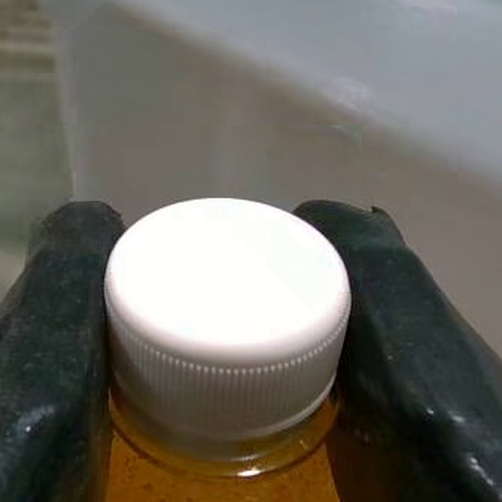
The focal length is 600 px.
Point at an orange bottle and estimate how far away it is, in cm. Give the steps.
Pixel: (228, 292)
Endpoints: (113, 376), (334, 376)
Size in pixels = 334 - 113 = 221 px
Physical size ≈ 2.4 cm
Depth = focal length × physical size / size in pixels = 600 × 2.4 / 221 = 6.5 cm
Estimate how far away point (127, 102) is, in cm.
27.3
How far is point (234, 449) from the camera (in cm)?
6.6
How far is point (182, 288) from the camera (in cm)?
6.7
